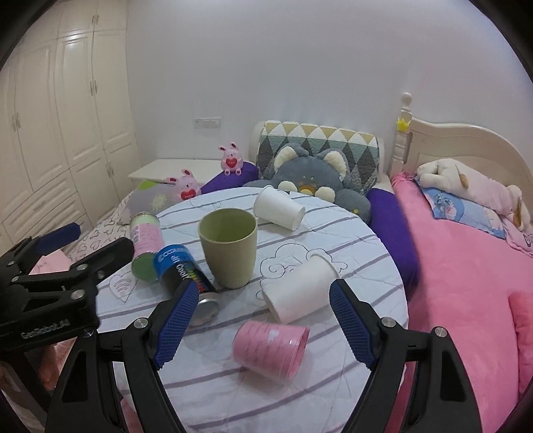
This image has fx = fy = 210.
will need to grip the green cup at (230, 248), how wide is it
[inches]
I'd say 2.7 inches.

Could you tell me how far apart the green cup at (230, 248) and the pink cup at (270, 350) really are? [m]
Straight line: 0.125 meters.

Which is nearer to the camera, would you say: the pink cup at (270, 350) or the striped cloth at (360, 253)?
The pink cup is closest.

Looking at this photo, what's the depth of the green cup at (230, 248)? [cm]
It's roughly 24.2 centimeters from the lens.

